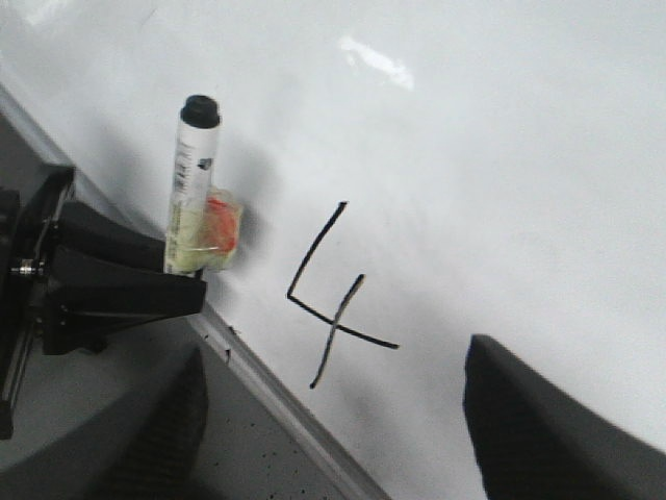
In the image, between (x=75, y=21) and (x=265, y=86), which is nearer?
(x=265, y=86)

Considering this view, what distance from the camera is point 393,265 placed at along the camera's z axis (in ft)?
0.783

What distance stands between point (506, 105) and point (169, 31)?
8.16 inches

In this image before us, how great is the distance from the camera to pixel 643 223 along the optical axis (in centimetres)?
17.6

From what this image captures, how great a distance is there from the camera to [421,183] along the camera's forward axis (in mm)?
223

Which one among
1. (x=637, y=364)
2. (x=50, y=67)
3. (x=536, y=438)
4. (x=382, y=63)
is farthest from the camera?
(x=50, y=67)

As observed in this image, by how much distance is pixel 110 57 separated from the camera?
341 millimetres

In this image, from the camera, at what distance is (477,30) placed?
199 millimetres

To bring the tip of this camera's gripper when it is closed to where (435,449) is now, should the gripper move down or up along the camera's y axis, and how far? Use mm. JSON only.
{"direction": "down", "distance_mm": 67}

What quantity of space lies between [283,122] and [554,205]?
138mm

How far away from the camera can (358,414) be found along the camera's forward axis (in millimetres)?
264

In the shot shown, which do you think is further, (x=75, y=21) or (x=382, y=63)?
(x=75, y=21)

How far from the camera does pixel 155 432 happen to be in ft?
0.269

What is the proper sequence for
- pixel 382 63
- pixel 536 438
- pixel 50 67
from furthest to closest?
pixel 50 67 > pixel 382 63 > pixel 536 438

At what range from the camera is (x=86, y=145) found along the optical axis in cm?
37.3

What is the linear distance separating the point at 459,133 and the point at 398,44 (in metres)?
0.048

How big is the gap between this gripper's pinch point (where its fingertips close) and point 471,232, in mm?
116

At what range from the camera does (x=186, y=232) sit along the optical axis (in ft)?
0.780

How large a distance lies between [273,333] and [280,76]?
14.0 cm

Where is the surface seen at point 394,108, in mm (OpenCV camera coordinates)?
(26, -57, 225)

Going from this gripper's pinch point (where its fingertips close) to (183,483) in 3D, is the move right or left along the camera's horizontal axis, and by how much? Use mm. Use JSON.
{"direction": "left", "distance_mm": 30}

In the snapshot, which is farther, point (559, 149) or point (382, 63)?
point (382, 63)

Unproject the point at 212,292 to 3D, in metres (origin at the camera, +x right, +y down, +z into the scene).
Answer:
(-0.077, 0.033, 0.315)

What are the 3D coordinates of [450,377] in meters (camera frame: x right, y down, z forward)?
(0.051, 0.062, 0.231)

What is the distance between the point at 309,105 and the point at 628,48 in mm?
137

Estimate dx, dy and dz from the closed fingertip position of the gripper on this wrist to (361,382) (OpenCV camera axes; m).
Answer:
(0.012, 0.041, 0.143)

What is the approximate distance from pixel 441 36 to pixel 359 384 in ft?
0.551
